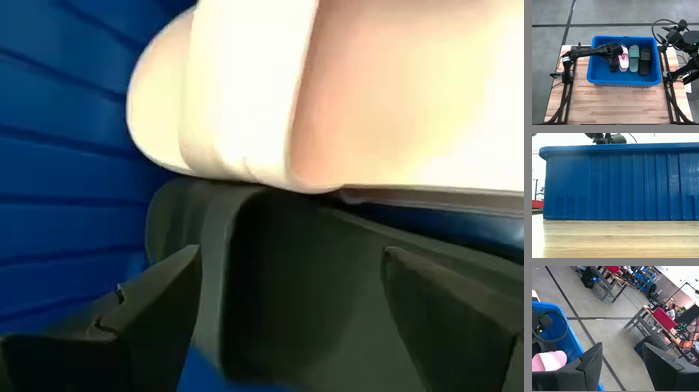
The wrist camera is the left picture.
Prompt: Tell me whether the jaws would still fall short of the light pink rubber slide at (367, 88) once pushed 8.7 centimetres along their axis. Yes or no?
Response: no

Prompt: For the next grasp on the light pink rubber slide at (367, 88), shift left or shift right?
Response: right

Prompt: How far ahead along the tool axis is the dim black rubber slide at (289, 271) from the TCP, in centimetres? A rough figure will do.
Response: about 9 centimetres

